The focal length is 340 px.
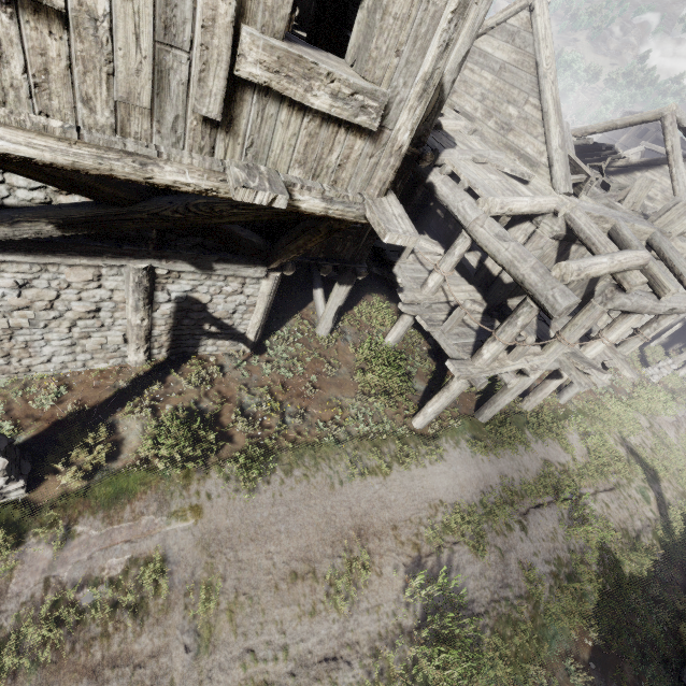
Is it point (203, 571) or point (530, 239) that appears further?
point (530, 239)

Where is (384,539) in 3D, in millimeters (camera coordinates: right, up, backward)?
(847, -4014, -7040)

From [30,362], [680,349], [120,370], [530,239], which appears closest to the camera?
[30,362]

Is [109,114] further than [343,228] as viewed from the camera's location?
No

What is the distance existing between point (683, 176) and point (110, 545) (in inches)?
827

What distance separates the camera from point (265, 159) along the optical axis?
128 inches

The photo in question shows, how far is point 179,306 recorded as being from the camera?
22.7 ft

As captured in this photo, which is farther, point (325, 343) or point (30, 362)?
point (325, 343)

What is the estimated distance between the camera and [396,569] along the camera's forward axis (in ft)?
21.7

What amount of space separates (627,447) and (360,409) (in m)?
10.8

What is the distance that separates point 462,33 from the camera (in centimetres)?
523

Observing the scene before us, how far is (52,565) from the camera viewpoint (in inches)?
200

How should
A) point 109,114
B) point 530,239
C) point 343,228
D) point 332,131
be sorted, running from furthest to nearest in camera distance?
point 530,239, point 343,228, point 332,131, point 109,114

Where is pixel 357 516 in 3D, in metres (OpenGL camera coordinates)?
(0.30, -3.60, -7.13)

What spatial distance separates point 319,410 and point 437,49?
7175 millimetres

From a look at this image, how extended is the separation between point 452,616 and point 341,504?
111 inches

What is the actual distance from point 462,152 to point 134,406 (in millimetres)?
10029

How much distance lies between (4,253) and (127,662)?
6004 millimetres

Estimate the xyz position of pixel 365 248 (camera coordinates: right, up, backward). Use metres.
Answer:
(0.51, 2.20, -8.03)

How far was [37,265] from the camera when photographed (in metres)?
5.27

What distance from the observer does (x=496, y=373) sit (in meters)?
7.93

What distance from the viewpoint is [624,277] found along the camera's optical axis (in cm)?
752

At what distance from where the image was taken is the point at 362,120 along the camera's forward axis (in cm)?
321
